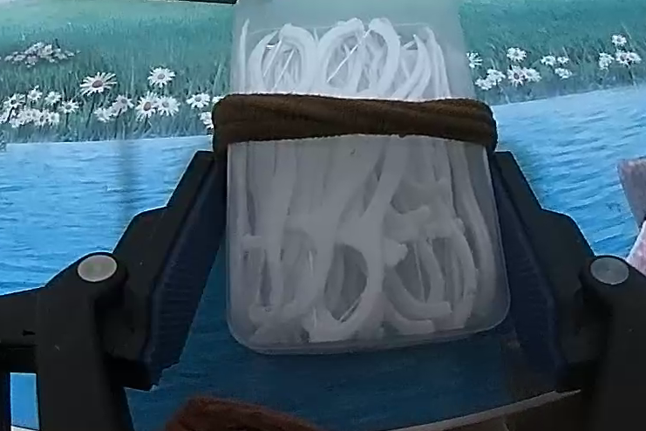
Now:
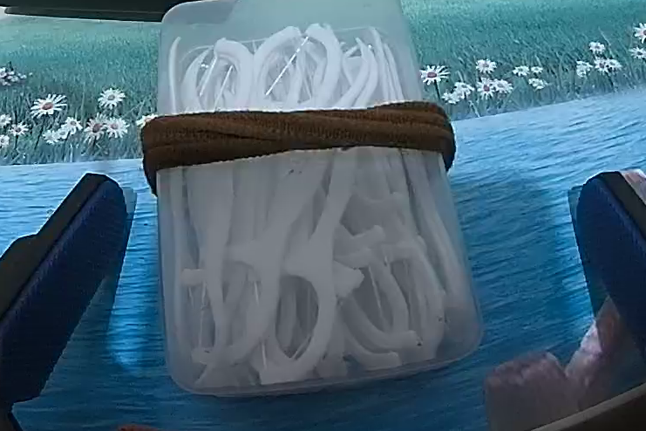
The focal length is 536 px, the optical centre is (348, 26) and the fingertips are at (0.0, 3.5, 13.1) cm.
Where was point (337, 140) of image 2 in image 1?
[397, 128]
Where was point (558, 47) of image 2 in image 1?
[582, 38]
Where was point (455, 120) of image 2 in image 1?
[493, 111]
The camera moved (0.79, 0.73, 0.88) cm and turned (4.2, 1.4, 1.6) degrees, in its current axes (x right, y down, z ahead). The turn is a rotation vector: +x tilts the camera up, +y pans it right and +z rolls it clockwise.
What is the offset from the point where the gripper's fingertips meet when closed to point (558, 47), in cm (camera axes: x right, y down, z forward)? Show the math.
Match in image 1: (582, 38)
Lens distortion: noticeable, but triangulation still works here
Corrected for the turn = (582, 38) rotated by (-4.2, -1.4, -1.6) degrees = (568, 71)
Parallax in y = 71 - 47 = 24 px
Pixels from centre = 71 - 26 = 45 px
Depth = (focal length * move down - pixels from centre * move ahead) / parallax = (536 * 0.73 - 45 * 0.88) / 24 = (391.28 - 39.6) / 24 = 351.68 / 24 = 14.7 cm
Right of the camera ~ 6.0 cm
Down from the camera ~ 0.6 cm
Offset = (right, down, depth) - fingertips = (6.0, 0.6, 14.7) - (0.0, 3.5, 13.1) = (6.0, -2.9, 1.6) cm
Is that point where the fingertips would close? no
